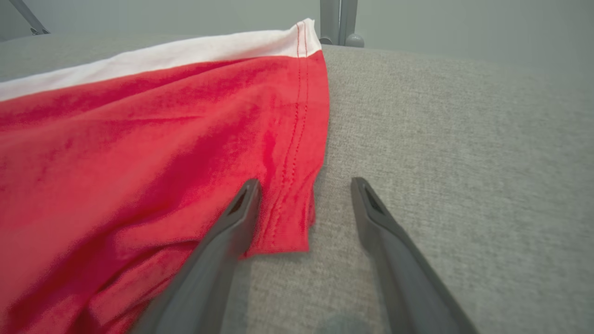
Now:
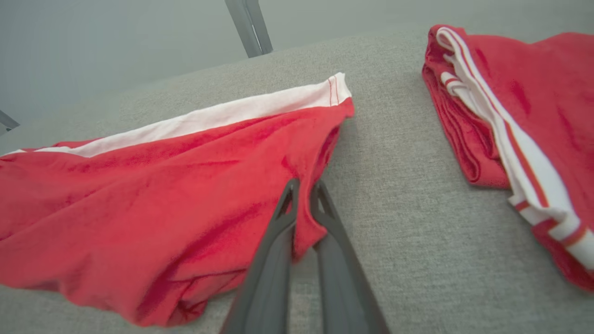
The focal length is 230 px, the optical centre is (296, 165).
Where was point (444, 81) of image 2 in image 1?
out of view
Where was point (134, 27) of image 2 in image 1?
out of view
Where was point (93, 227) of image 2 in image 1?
out of view
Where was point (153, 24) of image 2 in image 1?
out of view
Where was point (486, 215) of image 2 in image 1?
out of view
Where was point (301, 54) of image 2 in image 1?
[455, 82]
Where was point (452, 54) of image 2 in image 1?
out of view
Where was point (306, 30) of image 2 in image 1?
[408, 20]
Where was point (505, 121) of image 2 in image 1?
out of view
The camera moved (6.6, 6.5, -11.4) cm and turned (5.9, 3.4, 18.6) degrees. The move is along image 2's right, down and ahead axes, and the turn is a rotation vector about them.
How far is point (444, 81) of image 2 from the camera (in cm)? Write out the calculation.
In image 1: out of view, so can't triangulate
Depth by eye ≈ 15.2 cm
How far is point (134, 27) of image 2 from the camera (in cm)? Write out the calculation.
In image 1: out of view, so can't triangulate
Depth by eye ≈ 54.3 cm
